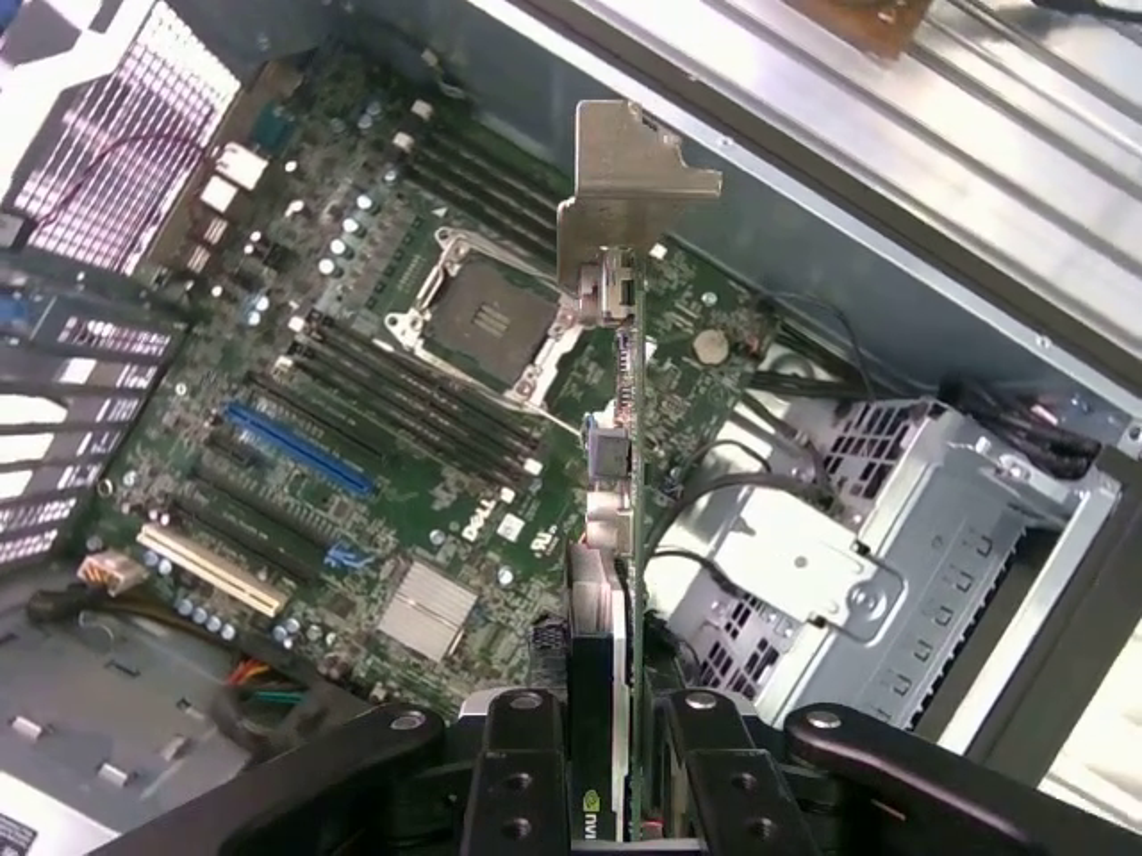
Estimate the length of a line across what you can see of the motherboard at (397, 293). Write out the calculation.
Actual size ≈ 32.3 cm
Endpoints: (292, 652), (457, 91)
Size in the image = √((457 − 292)² + (652 − 91)²) = 585 px
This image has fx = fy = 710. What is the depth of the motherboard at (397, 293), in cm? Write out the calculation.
Depth = focal length × actual size ÷ size in the image = 710 × 32.3 ÷ 585 = 39.2 cm
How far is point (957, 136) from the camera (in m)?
0.422
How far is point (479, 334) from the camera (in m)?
0.392
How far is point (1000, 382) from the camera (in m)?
0.316
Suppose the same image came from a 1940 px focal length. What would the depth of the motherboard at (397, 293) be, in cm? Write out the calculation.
Depth = focal length × actual size ÷ size in the image = 1940 × 32.3 ÷ 585 = 107.1 cm
